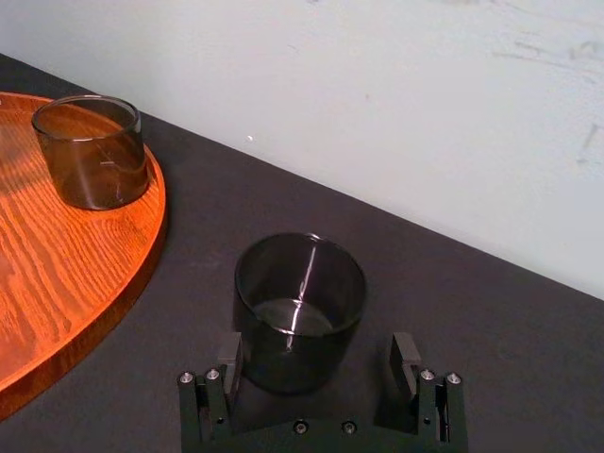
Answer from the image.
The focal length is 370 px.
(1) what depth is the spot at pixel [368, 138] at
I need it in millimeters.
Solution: Somewhere near 315 mm.
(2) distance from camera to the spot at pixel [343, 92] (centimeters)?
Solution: Somewhere near 30.3 cm.
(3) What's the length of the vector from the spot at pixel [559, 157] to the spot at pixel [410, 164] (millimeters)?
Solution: I'd say 105 mm.
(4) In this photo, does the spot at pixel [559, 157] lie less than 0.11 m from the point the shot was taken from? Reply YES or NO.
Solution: NO.
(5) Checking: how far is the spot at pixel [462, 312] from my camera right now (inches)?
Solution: Close to 10.3 in.
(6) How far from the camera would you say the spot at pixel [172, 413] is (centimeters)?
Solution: The camera is 18.2 cm from the spot at pixel [172, 413].
